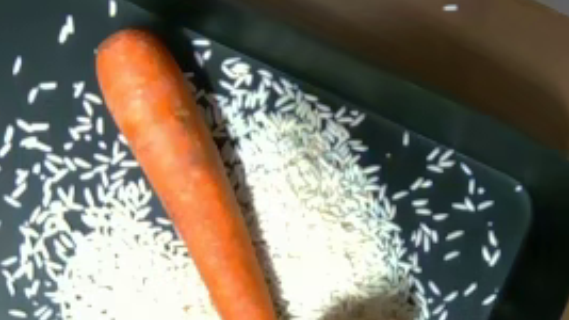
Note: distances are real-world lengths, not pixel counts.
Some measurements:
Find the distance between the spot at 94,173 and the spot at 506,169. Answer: Approximately 16.0 cm
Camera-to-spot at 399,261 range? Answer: Approximately 27.1 cm
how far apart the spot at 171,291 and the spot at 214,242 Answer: Approximately 3.4 cm
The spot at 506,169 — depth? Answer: Approximately 26.8 cm
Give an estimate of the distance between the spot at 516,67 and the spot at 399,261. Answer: Approximately 9.3 cm
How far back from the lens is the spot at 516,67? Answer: Approximately 27.7 cm
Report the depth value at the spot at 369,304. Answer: Approximately 27.0 cm
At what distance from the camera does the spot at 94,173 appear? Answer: Approximately 27.4 cm
